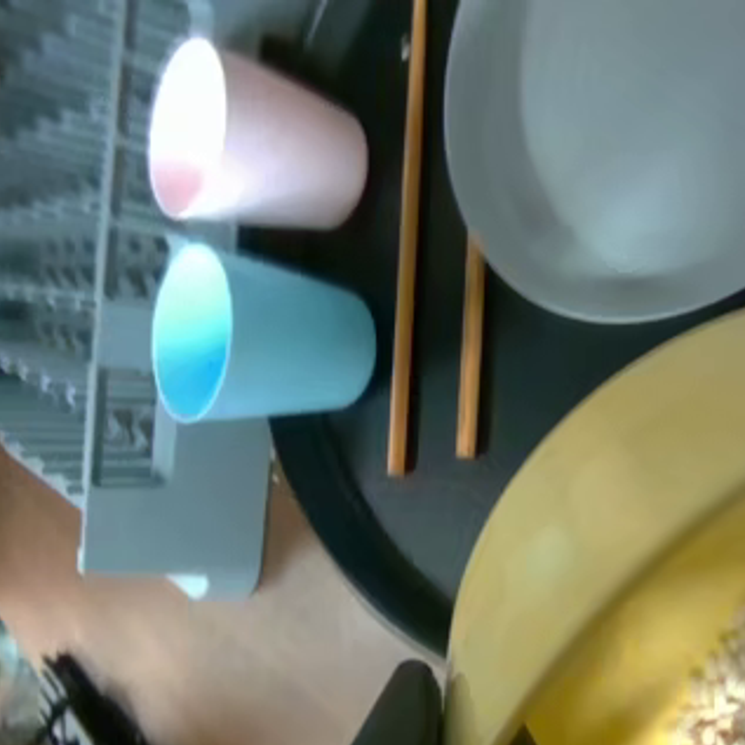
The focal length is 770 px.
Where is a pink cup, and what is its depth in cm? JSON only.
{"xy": [254, 144], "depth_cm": 32.0}
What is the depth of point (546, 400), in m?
0.288
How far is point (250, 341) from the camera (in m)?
0.304
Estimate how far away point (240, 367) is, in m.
0.305
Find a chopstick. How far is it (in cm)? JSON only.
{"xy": [400, 379], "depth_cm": 34.6}
